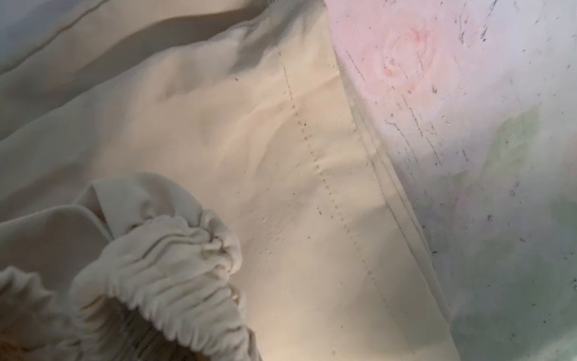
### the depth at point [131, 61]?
195 millimetres.

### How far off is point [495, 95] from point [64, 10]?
242 millimetres.

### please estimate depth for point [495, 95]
270 millimetres.

